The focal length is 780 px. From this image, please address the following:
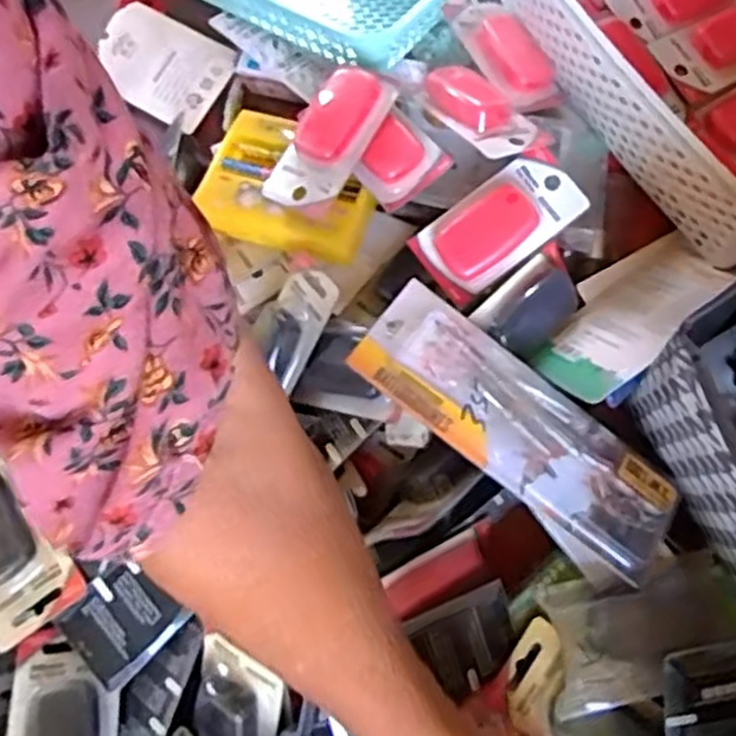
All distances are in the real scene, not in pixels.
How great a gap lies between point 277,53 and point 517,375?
0.301 metres

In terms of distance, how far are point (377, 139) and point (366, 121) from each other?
0.045 ft

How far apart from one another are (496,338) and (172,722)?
0.914 ft

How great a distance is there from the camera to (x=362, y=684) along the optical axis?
33.3 cm

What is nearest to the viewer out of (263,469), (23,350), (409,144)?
(23,350)

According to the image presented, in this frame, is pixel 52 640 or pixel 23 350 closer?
pixel 23 350

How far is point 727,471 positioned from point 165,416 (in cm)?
25.6

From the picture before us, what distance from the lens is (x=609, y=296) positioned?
51.0 cm

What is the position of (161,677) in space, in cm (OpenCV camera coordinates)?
(-11.2, 17.0, 50.3)

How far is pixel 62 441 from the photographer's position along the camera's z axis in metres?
0.251

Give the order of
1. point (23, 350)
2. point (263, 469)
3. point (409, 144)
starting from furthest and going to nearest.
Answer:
point (409, 144), point (263, 469), point (23, 350)

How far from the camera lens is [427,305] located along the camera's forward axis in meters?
0.480

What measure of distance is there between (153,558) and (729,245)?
1.243 ft

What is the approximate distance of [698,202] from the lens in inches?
18.33

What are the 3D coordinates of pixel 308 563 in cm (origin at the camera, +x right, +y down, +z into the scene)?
(-1.9, 6.8, 30.7)

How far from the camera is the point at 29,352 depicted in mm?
233

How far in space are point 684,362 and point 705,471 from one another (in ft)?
0.224

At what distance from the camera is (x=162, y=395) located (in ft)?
0.810

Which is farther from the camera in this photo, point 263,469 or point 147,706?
point 147,706

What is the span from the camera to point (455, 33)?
0.545m

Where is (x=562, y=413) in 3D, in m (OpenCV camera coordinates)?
(0.120, 0.024, 0.471)

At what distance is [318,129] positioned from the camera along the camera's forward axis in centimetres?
50.5
